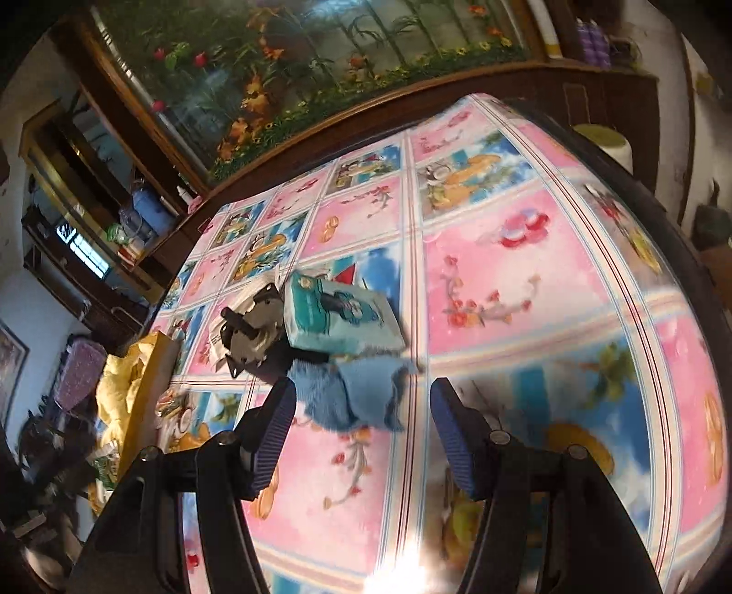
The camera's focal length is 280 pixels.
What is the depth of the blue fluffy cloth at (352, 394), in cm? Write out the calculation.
Real size: about 4.5 cm
Opposite edges: (352, 360), (354, 430)
Size in the image = sqrt((354 - 352)^2 + (430 - 360)^2) = 70 px
Depth = focal length * real size / size in the image = 280 * 4.5 / 70 = 18.0 cm
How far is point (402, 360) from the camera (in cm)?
17.1
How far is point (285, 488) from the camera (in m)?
0.165
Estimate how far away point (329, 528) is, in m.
0.136
